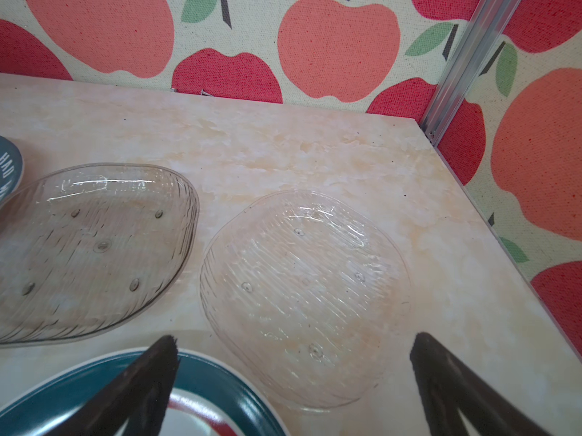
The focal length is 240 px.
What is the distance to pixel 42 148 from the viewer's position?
257 millimetres

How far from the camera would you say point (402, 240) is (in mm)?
240

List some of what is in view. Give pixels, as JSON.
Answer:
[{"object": "clear glass plate", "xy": [304, 294]}, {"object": "smoky glass plate", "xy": [69, 256]}]

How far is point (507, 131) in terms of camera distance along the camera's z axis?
1.106 feet

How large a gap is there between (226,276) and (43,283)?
0.403 feet

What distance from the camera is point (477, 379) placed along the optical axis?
0.071m

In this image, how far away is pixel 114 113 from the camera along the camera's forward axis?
319 mm

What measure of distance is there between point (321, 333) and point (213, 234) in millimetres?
116

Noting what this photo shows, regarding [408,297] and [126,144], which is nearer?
[408,297]

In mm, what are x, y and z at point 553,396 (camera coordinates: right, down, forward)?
(177, 113, 167)

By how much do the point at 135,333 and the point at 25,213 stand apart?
0.480 ft

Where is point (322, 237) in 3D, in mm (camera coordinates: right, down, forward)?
(29, 16, 229)

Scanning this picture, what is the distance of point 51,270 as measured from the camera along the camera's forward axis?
0.577ft

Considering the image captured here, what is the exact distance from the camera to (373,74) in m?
0.385

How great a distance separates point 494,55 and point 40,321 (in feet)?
1.873

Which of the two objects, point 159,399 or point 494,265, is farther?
point 494,265

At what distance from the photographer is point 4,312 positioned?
0.509 feet

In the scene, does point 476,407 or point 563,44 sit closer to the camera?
point 476,407
